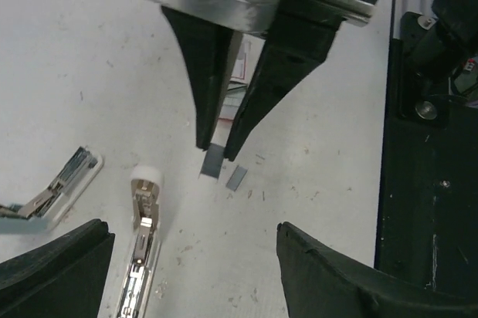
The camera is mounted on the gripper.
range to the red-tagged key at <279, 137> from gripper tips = no red-tagged key in view
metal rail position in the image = <140, 255>
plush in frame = no
